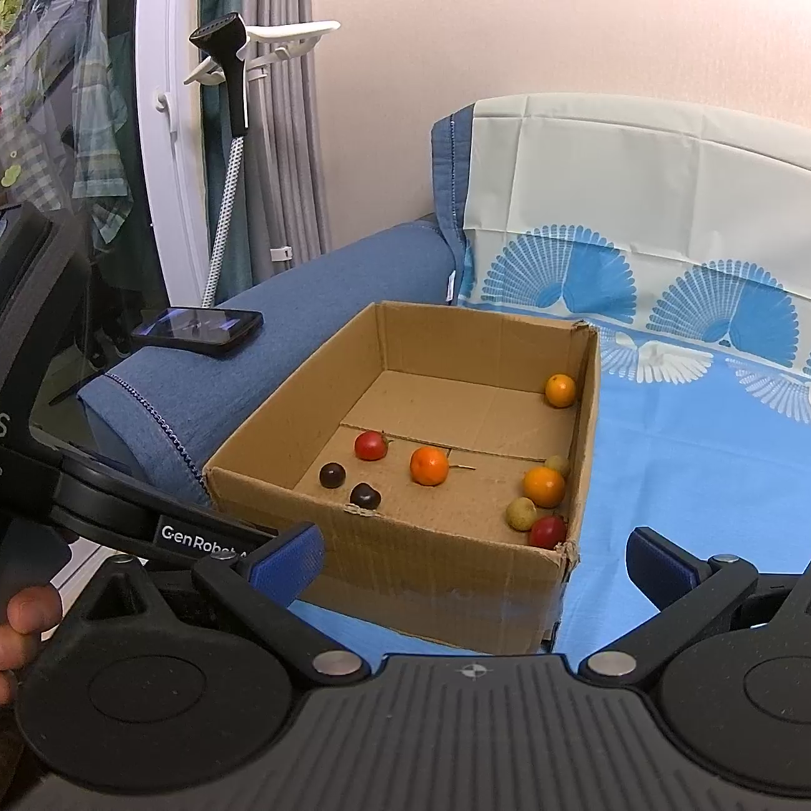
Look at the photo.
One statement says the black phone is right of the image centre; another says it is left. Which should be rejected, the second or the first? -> The first.
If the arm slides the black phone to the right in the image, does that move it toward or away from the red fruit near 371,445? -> Toward.
